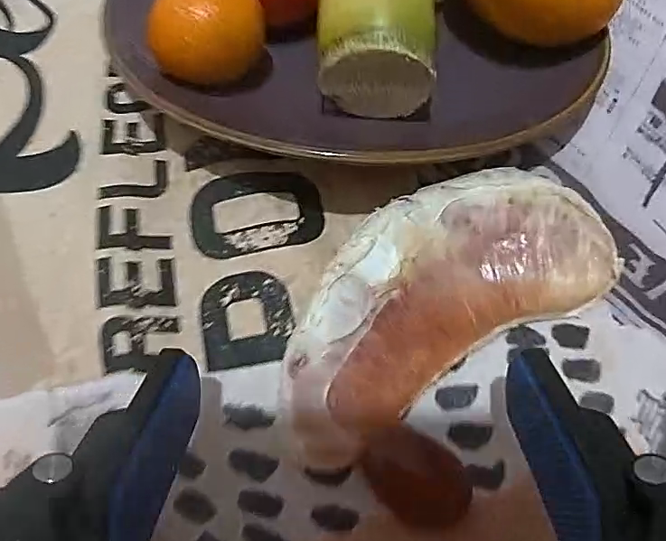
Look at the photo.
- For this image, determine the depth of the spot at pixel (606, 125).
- 178 mm
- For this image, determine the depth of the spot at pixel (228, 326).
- 149 mm
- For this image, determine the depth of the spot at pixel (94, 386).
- 140 mm
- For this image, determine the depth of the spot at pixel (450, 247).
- 139 mm
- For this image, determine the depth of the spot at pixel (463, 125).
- 159 mm
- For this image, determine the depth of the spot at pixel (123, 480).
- 78 mm
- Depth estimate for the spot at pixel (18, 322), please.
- 149 mm
